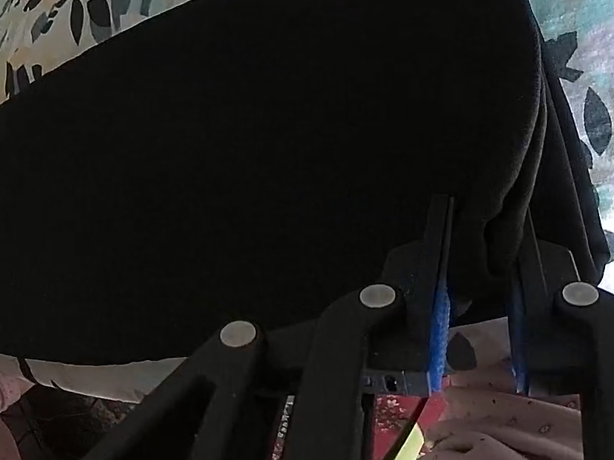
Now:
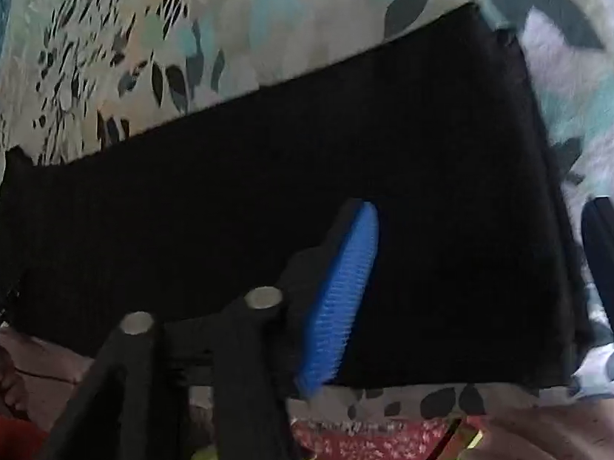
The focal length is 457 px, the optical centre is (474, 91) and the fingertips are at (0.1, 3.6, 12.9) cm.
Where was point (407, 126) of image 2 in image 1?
[380, 21]
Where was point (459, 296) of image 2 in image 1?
[450, 210]
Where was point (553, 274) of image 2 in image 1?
[563, 176]
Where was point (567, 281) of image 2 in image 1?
[575, 185]
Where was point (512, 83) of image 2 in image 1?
out of view
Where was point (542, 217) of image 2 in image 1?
[544, 112]
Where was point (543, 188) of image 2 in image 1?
[542, 81]
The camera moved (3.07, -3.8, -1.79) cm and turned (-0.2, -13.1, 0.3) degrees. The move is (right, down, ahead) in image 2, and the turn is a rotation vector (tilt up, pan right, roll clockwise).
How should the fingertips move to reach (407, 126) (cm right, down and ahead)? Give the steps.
In image 1: (380, 21)
Lens distortion: small
Corrected for the turn = (380, 21) rotated by (0.2, 13.1, -0.3) degrees = (485, 21)
Parallax in y = 21 - 126 = -105 px
Pixels from centre = 21 - 91 = -70 px
Depth = (focal length · move down - pixels from centre · move ahead) / parallax = (457 · (-3.8) - (-70) · (-1.79)) / (-105) = (-1736.6 - 125.3) / (-105) = -1861.9 / (-105) = 17.7 cm
Right of the camera = (x - centre x) · depth / focal length = (407 - 474) · 17.7 / 457 = -2.6 cm
Down from the camera = (y - centre y) · depth / focal length = (126 - 91) · 17.7 / 457 = 1.4 cm
From the fingertips = (right, down, depth) - fingertips = (-2.6, 1.4, 17.7) - (0.1, 3.6, 12.9) = (-2.7, -2.2, 4.8) cm
Between the fingers? no
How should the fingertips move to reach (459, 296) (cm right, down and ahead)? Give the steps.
In image 1: (450, 210)
Lens distortion: large, but it has little effect on this depth
Corrected for the turn = (450, 210) rotated by (0.2, 13.1, -0.3) degrees = (556, 210)
Parallax in x = 556 - 459 = 97 px
Pixels from centre = 556 - 474 = 82 px
Depth = (focal length · move right - pixels from centre · move ahead) / parallax = (457 · 3.07 - 82 · (-1.79)) / 97 = (1402.99 - (-146.78)) / 97 = 1549.77 / 97 = 16.0 cm
Right of the camera ≈ -0.6 cm
Down from the camera ≈ 7.8 cm
From the fingertips = (right, down, depth) - fingertips = (-0.6, 7.8, 16.0) - (0.1, 3.6, 12.9) = (-0.7, 4.2, 3.1) cm
Between the fingers? no
